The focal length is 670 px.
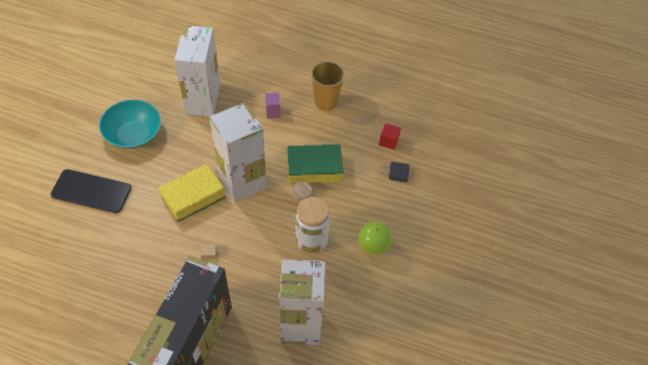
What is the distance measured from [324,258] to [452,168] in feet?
1.158

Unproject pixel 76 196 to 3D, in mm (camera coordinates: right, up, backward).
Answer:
(-495, -28, -1353)

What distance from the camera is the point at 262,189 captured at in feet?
4.558

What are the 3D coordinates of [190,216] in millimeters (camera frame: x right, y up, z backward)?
(-268, -68, -1347)

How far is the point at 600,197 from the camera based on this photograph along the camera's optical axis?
4.652 ft

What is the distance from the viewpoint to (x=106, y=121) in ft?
4.725

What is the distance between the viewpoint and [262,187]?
54.41 inches

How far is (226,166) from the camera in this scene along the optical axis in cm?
129.4

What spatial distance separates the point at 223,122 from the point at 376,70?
49.2cm

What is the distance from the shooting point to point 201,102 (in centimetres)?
145.7

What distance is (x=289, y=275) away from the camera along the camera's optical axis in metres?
1.067

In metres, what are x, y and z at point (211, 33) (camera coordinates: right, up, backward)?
(-0.230, 0.303, -1.403)

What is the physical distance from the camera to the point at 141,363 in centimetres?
101.2

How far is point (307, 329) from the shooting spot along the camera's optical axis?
1146 millimetres
